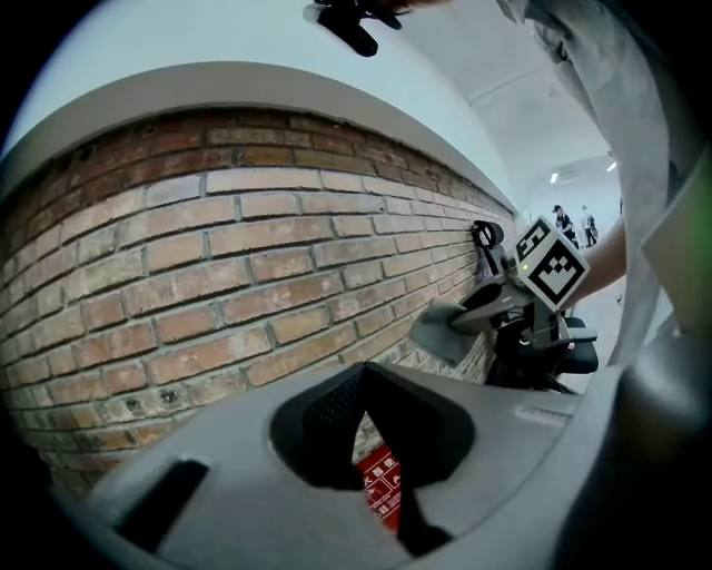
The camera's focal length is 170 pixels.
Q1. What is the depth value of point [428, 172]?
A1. Maybe 24.1 inches.

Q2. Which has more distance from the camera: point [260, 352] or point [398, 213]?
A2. I think point [398, 213].

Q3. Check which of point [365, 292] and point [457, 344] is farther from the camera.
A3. I think point [365, 292].

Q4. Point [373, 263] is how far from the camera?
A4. Looks like 16.3 inches.

